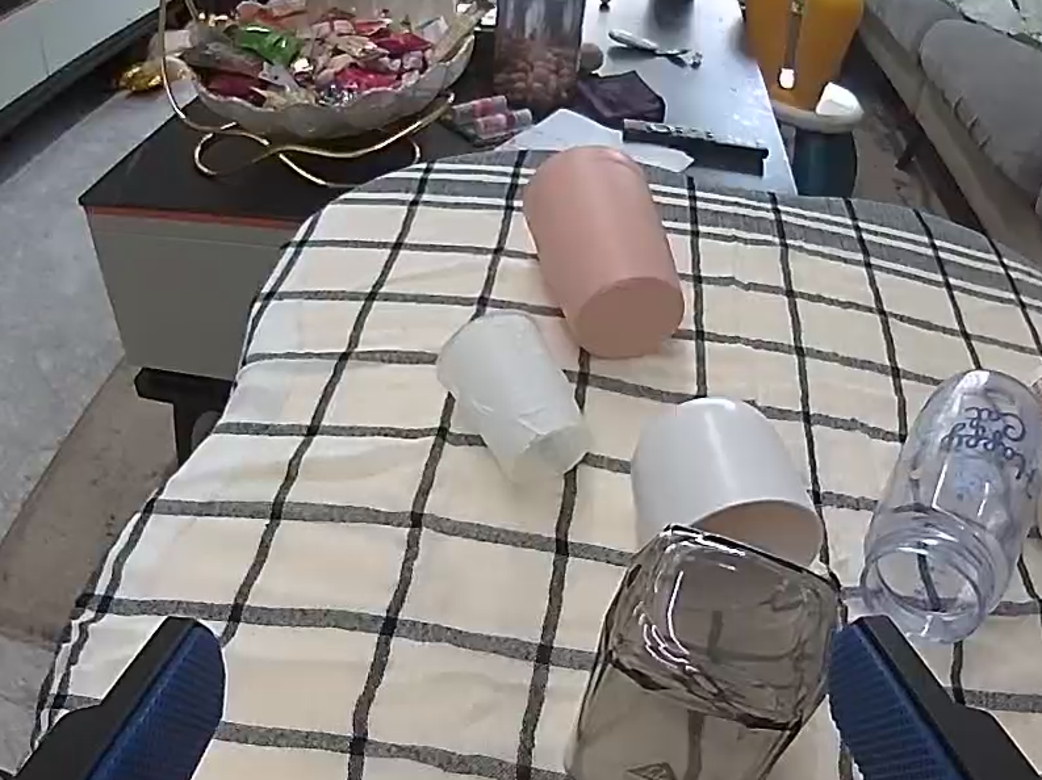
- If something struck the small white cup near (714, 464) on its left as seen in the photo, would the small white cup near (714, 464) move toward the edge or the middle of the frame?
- the edge
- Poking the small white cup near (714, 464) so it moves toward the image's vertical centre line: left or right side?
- right
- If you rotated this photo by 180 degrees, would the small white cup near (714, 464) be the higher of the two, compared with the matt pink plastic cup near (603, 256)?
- yes
